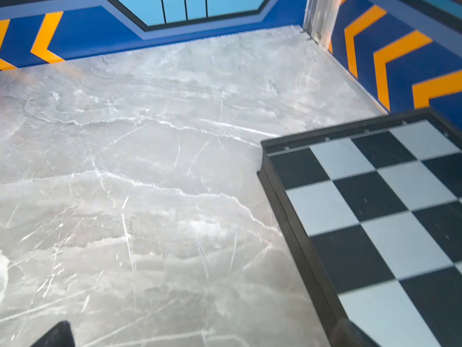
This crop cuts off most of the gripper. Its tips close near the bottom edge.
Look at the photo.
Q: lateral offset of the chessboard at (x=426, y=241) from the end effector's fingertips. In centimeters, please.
13.7 centimeters right

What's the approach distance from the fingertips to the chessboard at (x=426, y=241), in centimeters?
about 6.5 centimeters

